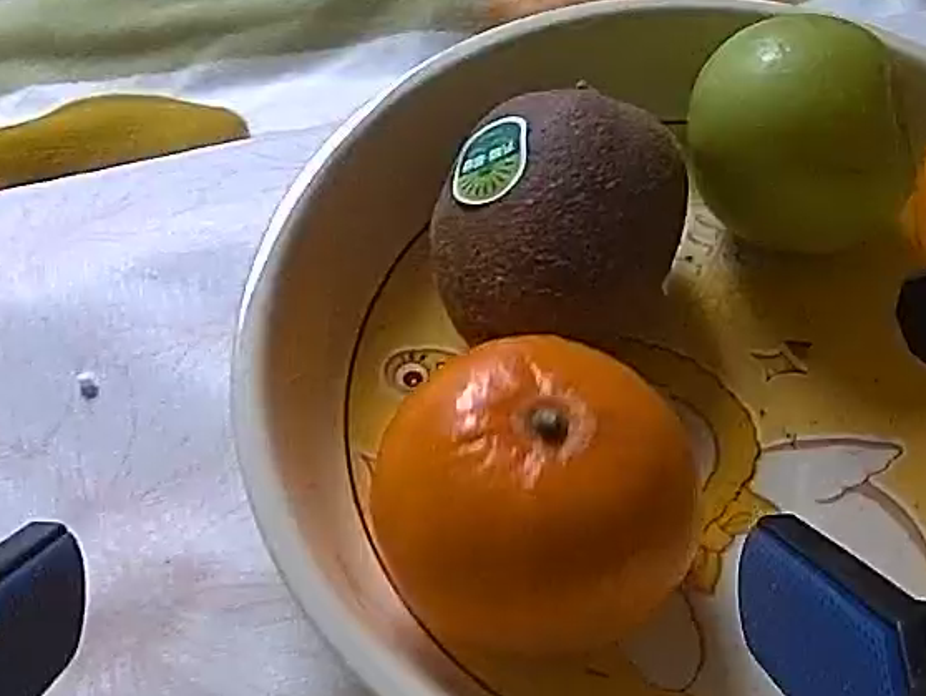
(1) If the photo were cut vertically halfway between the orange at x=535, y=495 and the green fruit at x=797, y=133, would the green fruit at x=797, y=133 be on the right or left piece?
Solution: right
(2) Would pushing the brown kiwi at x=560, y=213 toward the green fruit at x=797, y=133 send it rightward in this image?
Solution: yes
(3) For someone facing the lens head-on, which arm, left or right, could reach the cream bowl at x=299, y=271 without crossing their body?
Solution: right
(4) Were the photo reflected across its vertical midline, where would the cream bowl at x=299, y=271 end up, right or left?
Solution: right
